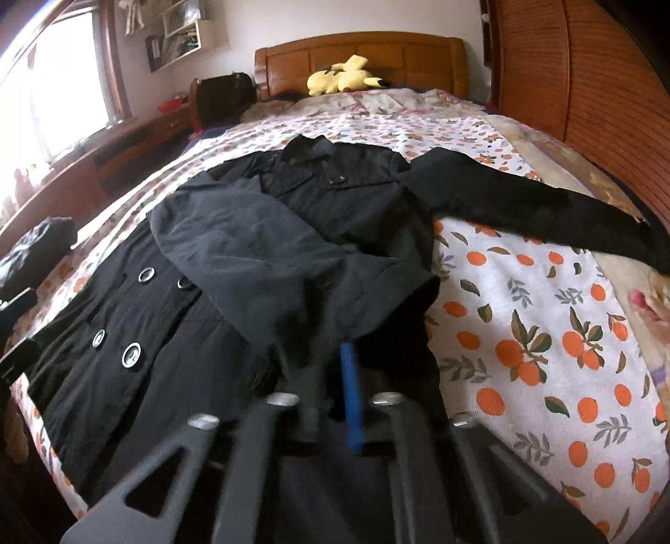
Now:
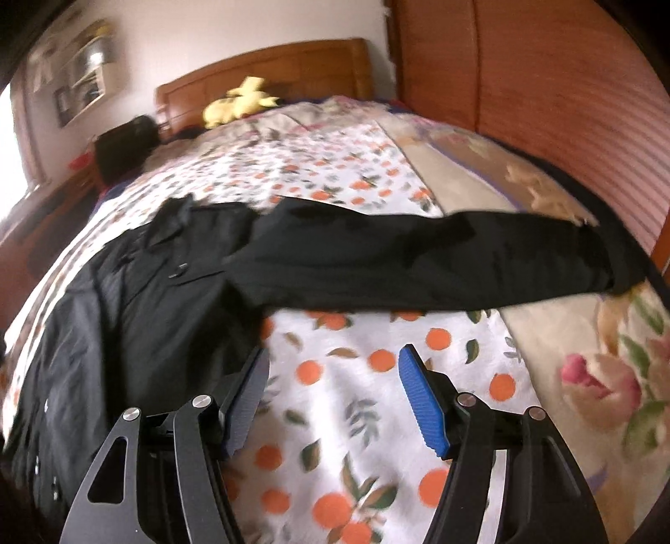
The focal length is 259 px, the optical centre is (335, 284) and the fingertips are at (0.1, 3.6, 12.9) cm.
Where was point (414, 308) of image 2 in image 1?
[538, 237]
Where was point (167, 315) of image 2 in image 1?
[335, 205]
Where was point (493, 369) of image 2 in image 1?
[591, 281]
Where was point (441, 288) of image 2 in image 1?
[553, 228]
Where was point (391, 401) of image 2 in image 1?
[535, 285]
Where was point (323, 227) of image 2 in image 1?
[479, 169]
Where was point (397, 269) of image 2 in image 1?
[528, 210]
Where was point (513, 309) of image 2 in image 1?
[598, 253]
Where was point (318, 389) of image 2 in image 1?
[485, 269]
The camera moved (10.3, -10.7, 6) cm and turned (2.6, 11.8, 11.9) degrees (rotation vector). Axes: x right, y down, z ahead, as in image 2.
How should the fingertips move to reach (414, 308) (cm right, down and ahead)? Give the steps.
Match in image 1: (538, 237)
Lens distortion: too large to triangulate
Depth by eye: about 21.2 cm
Right of the camera: about 6.7 cm
Down from the camera: about 2.0 cm
From the fingertips = (right, down, depth) - fingertips = (6.7, 2.0, 21.2) - (0.1, 3.6, 12.9) = (6.6, -1.6, 8.3) cm
Between the fingers? no
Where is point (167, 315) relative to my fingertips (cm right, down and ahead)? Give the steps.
Match in image 1: (335, 205)
Lens distortion: too large to triangulate
Depth by eye: about 23.5 cm
Right of the camera: about -18.2 cm
Down from the camera: about 3.3 cm
From the fingertips = (right, down, depth) - fingertips = (-18.2, 3.3, 23.5) - (0.1, 3.6, 12.9) = (-18.3, -0.3, 10.6) cm
Between the fingers? no
